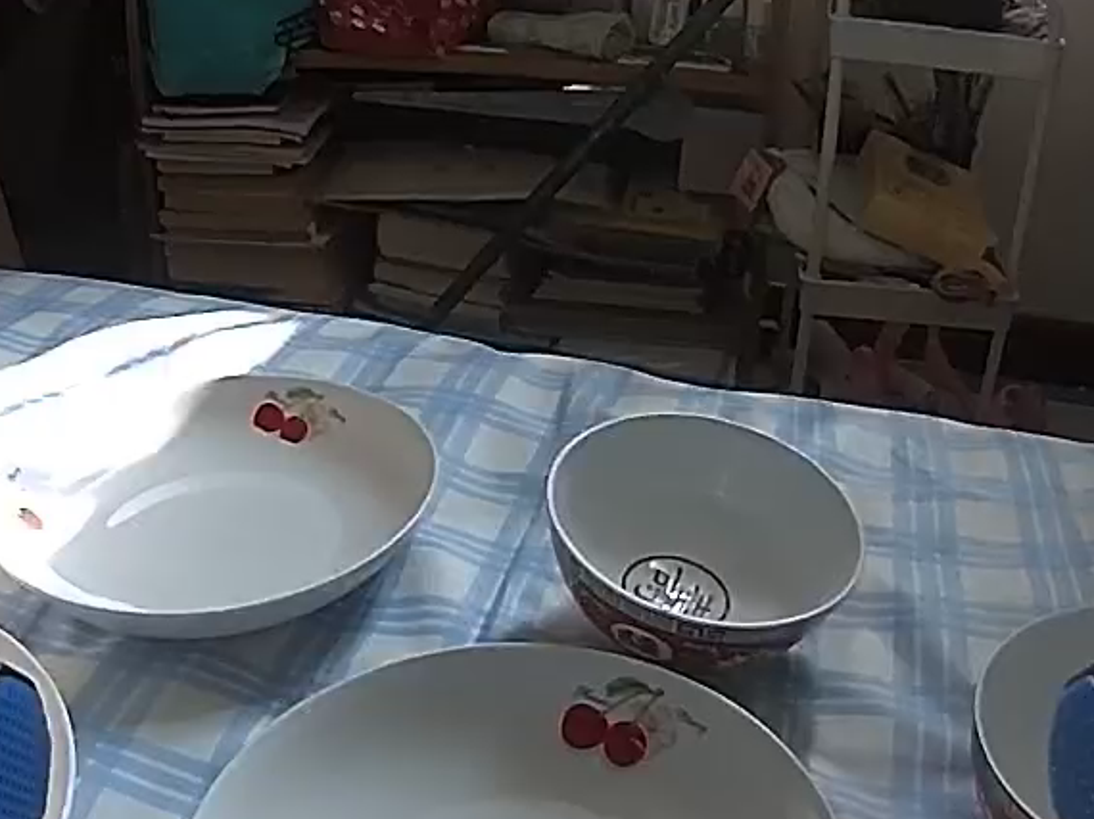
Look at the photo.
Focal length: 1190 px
Q: does moving the plain-inside bowl near (701, 541) to the white rack near (1020, 46) mean bringing it closer to the camera or farther from the camera?
A: farther B: closer
A: A
Q: Which side of the image would the plain-inside bowl near (701, 541) move toward on its way to the white rack near (1020, 46), the left or the right?
A: right B: left
A: A
Q: With an aperture of 170 millimetres, is the gripper wide enough for the plain-inside bowl near (701, 541)?
A: No B: Yes
A: B
Q: If the robot picked up the white rack near (1020, 46) and carried it over to the plain-inside bowl near (701, 541), would it move up or down in the image?
A: up B: down
A: B
